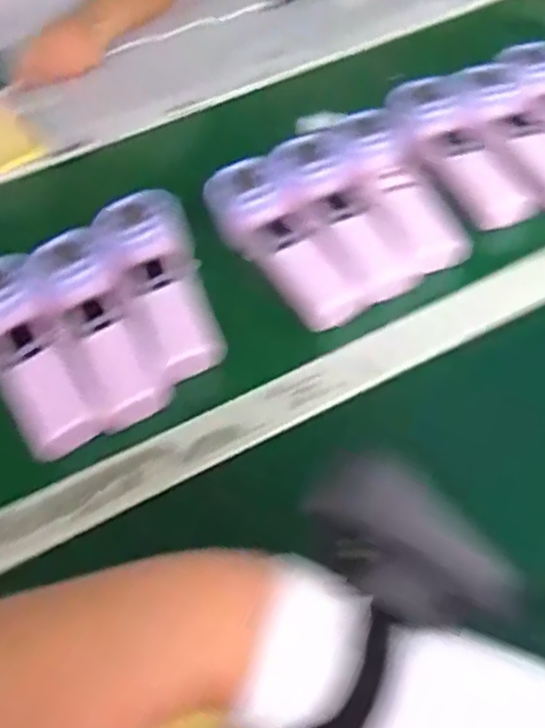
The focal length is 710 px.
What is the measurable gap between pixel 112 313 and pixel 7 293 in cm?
8.1

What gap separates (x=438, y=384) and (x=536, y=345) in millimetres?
70

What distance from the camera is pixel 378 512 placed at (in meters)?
0.25

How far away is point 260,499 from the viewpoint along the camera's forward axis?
1.496 feet

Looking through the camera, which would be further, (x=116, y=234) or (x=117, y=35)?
(x=117, y=35)

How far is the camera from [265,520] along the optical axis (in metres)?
0.45

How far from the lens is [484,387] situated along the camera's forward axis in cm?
45.7

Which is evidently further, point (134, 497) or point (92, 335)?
point (92, 335)

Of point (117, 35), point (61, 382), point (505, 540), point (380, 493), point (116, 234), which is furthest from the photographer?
point (117, 35)

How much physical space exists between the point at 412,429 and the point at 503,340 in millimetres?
86

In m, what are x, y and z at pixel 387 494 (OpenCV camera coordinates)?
(0.042, 0.047, 0.262)

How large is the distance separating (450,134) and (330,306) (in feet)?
0.67

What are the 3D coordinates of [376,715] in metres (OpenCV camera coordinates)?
(0.033, 0.110, 0.235)

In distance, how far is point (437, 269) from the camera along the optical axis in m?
0.53

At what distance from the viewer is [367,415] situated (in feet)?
1.51

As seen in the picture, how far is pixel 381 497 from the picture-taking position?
0.26 metres

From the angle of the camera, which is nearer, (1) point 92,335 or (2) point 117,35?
(1) point 92,335

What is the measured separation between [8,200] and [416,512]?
61.2cm

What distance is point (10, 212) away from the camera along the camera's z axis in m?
0.73

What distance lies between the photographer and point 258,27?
888 mm

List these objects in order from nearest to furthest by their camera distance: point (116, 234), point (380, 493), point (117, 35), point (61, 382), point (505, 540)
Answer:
point (380, 493) < point (505, 540) < point (61, 382) < point (116, 234) < point (117, 35)

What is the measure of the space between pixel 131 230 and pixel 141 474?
0.19 metres

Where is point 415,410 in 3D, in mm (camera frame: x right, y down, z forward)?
(93, 30, 460)
